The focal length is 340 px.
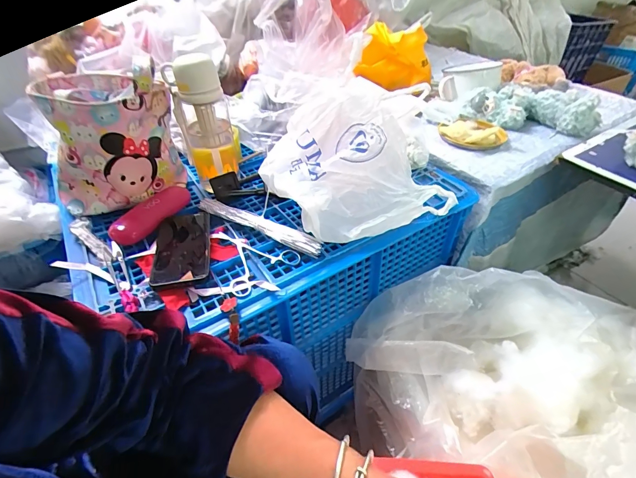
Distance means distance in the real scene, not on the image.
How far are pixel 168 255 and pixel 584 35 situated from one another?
1.766m

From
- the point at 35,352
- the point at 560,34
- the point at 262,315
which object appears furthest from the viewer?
the point at 560,34

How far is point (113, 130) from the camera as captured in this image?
19.86 inches

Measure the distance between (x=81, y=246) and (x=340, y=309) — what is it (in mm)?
424

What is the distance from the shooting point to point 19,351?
0.729ft

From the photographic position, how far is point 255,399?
295 mm

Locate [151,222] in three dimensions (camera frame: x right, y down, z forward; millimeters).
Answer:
(-264, -26, 545)

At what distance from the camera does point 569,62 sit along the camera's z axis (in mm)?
1461

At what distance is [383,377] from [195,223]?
1.618ft

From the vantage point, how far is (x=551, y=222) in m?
0.891

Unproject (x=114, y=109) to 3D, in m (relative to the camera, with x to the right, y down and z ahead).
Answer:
(-0.292, -0.186, 0.494)

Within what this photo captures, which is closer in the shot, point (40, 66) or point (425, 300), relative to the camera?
point (425, 300)

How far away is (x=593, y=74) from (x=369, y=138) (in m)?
1.735

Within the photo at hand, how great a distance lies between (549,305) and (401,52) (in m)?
0.707

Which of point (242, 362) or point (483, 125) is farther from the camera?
point (483, 125)

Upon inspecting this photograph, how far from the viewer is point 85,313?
0.270 metres

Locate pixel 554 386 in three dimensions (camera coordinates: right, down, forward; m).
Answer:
(0.335, 0.209, 0.486)

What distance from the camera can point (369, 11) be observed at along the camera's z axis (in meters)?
1.047

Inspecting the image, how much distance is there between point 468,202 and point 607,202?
2.352 feet

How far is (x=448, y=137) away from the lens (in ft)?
2.464

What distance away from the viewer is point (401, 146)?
0.516 metres

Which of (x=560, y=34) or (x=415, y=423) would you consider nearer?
(x=415, y=423)

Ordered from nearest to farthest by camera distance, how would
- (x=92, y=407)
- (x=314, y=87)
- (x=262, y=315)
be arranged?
(x=92, y=407) < (x=262, y=315) < (x=314, y=87)
